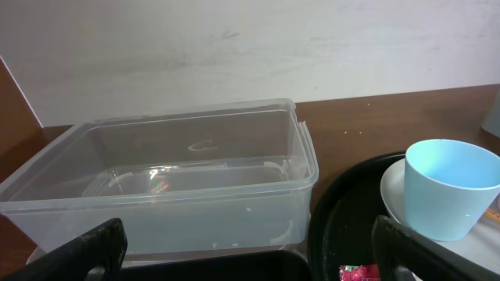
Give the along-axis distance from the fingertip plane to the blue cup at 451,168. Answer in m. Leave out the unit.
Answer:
0.155
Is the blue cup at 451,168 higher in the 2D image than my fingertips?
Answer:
yes
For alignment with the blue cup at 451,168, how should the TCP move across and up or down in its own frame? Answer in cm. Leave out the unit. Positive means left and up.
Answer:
(-21.3, -7.0)
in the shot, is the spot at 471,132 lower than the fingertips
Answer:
no
